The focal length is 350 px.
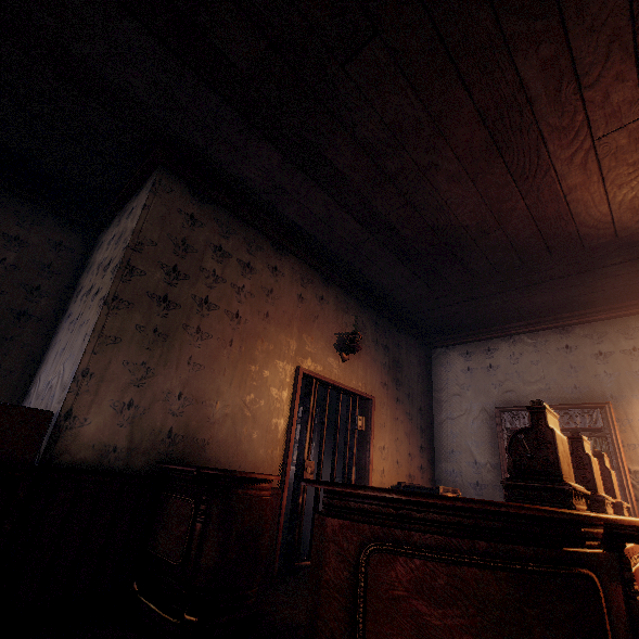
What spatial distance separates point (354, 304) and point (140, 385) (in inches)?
137

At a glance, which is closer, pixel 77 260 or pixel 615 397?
pixel 77 260

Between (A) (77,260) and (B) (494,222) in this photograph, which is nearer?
(B) (494,222)

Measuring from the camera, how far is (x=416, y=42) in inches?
100

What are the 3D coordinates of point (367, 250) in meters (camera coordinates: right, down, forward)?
(0.66, -0.97, 4.83)

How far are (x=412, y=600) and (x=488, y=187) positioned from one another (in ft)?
12.0

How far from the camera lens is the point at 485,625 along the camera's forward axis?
1.38 metres

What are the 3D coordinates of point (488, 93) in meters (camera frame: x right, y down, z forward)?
(1.37, -1.82, 2.82)

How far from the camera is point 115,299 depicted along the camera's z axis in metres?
2.97

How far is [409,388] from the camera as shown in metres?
6.35

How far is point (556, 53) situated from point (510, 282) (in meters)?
3.21

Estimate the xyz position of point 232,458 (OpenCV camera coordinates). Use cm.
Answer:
(-87, 138, 346)

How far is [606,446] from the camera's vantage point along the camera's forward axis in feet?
16.1

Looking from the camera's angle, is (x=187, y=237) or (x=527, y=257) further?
(x=527, y=257)

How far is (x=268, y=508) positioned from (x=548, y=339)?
553 centimetres

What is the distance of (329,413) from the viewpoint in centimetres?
752

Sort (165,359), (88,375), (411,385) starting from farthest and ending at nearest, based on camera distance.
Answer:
(411,385)
(165,359)
(88,375)

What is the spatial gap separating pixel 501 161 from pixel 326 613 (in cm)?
379

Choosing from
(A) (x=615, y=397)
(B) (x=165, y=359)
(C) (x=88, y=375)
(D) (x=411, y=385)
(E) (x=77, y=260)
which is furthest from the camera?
(D) (x=411, y=385)

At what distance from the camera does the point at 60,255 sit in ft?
14.6

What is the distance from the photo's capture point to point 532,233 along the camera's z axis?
422cm

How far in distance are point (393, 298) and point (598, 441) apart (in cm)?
356

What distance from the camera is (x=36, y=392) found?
11.5 feet
